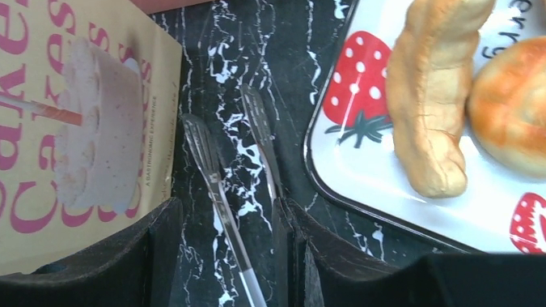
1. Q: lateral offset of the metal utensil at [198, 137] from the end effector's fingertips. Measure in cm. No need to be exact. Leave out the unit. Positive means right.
-3
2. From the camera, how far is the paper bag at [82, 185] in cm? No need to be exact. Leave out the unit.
24
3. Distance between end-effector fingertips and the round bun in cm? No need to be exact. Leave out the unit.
16
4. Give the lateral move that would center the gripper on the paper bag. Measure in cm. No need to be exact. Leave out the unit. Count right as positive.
-10
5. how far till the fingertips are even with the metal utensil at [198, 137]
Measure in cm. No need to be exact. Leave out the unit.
16
